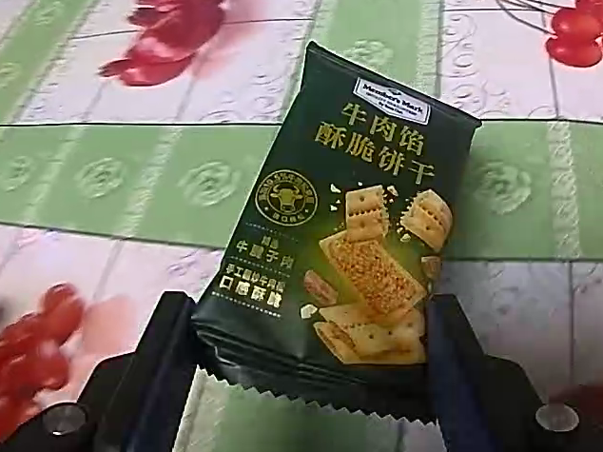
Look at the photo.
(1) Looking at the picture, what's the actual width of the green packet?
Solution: Somewhere near 4.3 cm.
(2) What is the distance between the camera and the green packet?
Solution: Roughly 11.2 cm from the viewpoint.
